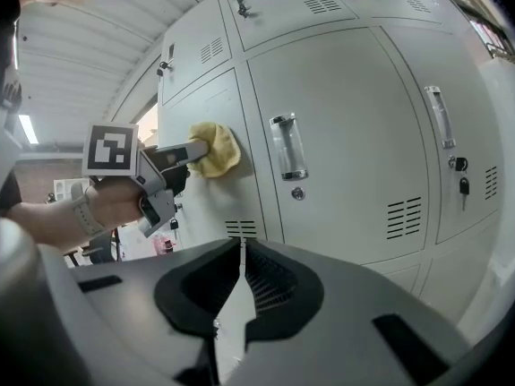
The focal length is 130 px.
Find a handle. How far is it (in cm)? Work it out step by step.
Location: (286, 135)
Edges: (276, 150), (302, 144)
Size in pixels = sqrt((302 - 276)^2 + (150 - 144)^2) = 27 px
True size ≈ 4.3 cm
Distance from the camera = focal length * true size / size in pixels = 130 * 4.3 / 27 = 20.7 cm
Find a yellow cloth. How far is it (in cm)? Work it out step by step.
Location: (224, 154)
Edges: (214, 177), (215, 124)
Size in pixels = sqrt((215 - 214)^2 + (177 - 124)^2) = 53 px
True size ≈ 10.1 cm
Distance from the camera = focal length * true size / size in pixels = 130 * 10.1 / 53 = 24.8 cm
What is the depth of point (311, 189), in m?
0.20
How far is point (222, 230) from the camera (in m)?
0.28
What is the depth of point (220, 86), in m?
0.26
